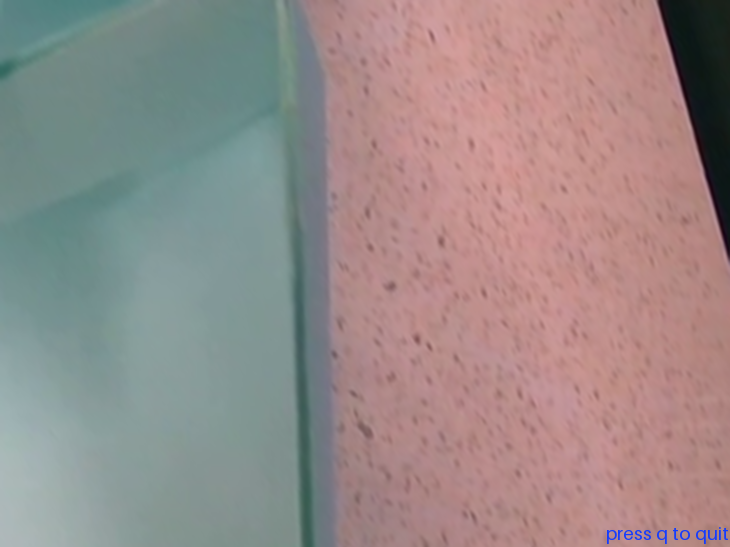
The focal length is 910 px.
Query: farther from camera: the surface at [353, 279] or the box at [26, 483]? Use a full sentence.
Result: Measured from the camera, the farther of the surface at [353, 279] and the box at [26, 483] is the surface at [353, 279].
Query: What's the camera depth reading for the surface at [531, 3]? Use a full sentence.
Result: Along the camera's viewing axis, the surface at [531, 3] is 374 mm out.
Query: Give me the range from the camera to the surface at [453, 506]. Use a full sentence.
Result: The range from the camera to the surface at [453, 506] is 302 mm.
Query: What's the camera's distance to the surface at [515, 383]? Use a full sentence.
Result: The picture puts the surface at [515, 383] at a depth of 336 mm.
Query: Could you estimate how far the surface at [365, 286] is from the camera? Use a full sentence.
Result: Seen from the camera, the surface at [365, 286] lies at a depth of 283 mm.
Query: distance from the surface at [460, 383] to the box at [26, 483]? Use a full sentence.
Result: From the surface at [460, 383] to the box at [26, 483] it is 182 mm.
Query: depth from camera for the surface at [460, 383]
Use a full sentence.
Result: The distance from the camera to the surface at [460, 383] is 312 mm.
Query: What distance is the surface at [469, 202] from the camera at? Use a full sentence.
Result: The z-distance from the camera to the surface at [469, 202] is 328 mm.
